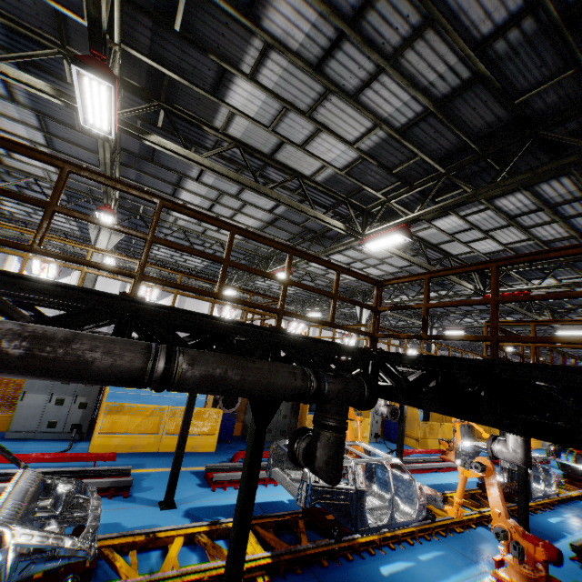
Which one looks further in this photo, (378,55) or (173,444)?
(173,444)

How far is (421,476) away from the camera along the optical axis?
12.1m

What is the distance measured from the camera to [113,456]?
7.60 m

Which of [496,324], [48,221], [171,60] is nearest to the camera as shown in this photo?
[48,221]

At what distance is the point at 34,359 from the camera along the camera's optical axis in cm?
254

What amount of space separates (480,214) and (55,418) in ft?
50.4

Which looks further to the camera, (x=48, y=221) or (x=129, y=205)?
(x=129, y=205)

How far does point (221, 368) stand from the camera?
3367mm

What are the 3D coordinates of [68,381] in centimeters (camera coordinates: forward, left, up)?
(274, 209, -85)

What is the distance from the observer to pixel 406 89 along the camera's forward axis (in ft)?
18.5

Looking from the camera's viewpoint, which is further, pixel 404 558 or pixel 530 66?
pixel 404 558

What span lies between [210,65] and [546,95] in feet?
20.9

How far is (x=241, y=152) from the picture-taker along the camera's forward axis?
7766 mm

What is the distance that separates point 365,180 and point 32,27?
799cm

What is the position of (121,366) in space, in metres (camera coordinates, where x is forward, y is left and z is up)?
(2.86, 1.66, -0.75)

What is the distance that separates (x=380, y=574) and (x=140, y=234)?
24.8 ft

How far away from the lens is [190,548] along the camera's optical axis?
18.2 ft

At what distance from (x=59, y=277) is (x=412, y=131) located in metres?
27.6

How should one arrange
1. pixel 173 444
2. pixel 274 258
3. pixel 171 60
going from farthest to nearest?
pixel 274 258 > pixel 173 444 > pixel 171 60

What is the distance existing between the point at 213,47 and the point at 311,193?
4.87 m

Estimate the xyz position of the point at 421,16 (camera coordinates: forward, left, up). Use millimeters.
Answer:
(4480, -2009, 4221)

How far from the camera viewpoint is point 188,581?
469 centimetres

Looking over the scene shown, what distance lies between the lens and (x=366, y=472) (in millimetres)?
8633
